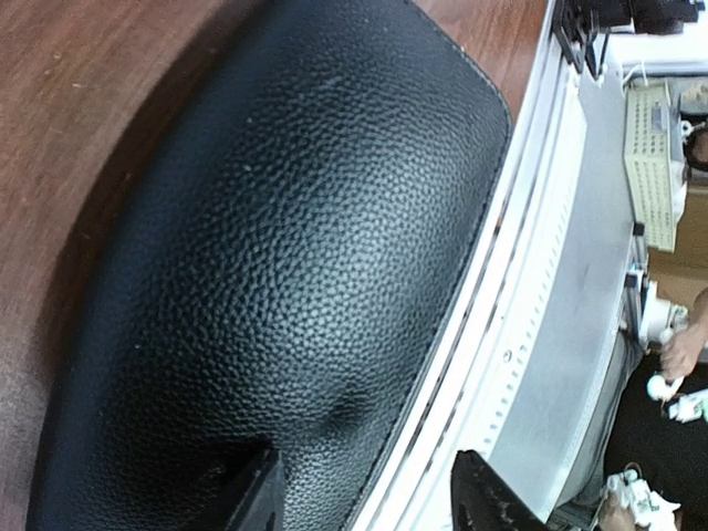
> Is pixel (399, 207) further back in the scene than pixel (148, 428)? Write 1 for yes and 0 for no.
1
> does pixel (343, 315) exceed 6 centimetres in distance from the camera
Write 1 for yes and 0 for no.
1
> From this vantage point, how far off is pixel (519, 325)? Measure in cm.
Roughly 26.5 centimetres
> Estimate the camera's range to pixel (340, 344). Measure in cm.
Roughly 9.8 centimetres
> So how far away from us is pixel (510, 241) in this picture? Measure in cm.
Roughly 24.0 centimetres
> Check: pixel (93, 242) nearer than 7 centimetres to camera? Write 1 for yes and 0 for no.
0
